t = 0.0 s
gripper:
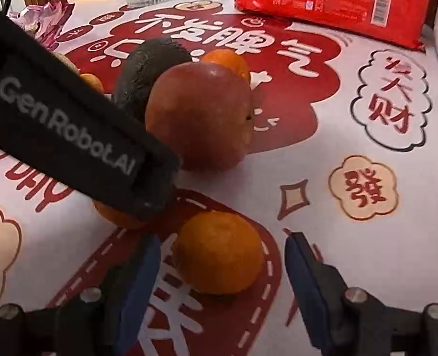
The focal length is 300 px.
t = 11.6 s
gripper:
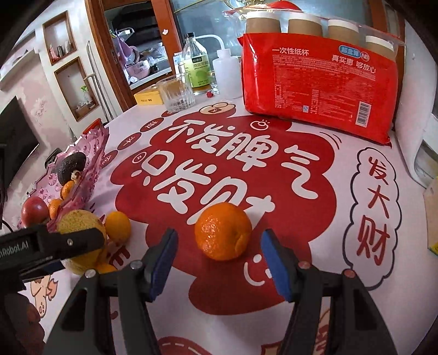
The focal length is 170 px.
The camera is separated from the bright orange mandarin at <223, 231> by 11.2 cm.
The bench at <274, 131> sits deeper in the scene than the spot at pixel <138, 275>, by 17.7 cm.
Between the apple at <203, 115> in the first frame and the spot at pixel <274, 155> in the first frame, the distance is 7.3 cm.
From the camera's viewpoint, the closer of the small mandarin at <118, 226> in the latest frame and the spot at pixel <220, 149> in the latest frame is the small mandarin at <118, 226> in the latest frame.
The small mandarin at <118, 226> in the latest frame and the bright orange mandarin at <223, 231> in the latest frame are 11.4 cm apart.
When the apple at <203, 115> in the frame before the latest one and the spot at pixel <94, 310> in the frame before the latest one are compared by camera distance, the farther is the apple at <203, 115> in the frame before the latest one.
